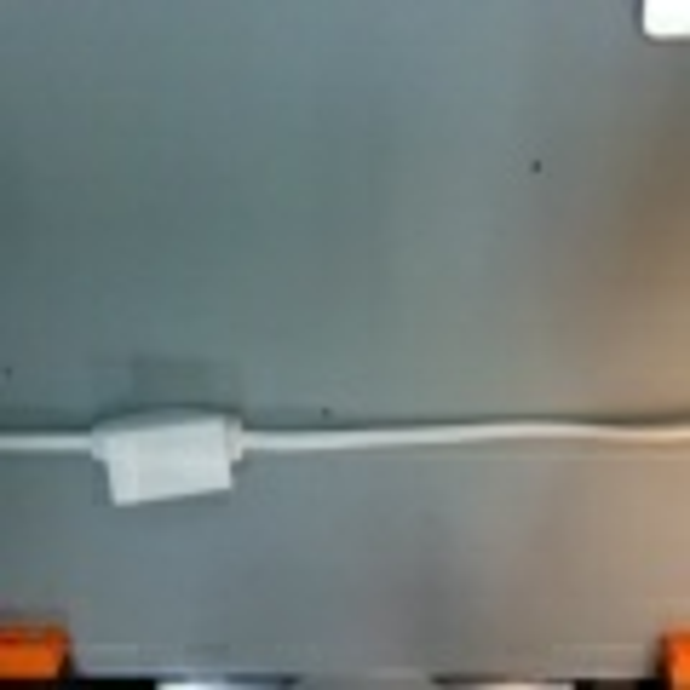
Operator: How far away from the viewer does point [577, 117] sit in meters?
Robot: 0.303
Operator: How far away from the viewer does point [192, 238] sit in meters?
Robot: 0.320
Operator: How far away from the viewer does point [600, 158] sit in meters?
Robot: 0.309
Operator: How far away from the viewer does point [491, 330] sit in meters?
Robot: 0.334
